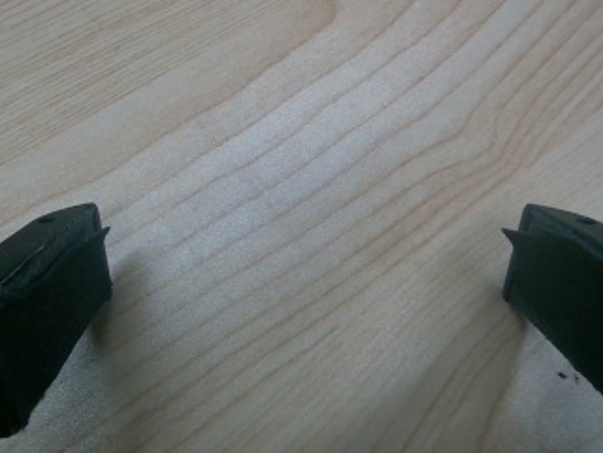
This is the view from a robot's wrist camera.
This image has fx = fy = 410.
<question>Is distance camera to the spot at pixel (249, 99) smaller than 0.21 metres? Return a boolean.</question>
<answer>True</answer>
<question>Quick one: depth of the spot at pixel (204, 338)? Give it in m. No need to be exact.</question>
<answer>Roughly 0.09 metres</answer>
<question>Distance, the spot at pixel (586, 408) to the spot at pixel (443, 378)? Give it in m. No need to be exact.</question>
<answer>Roughly 0.03 metres</answer>
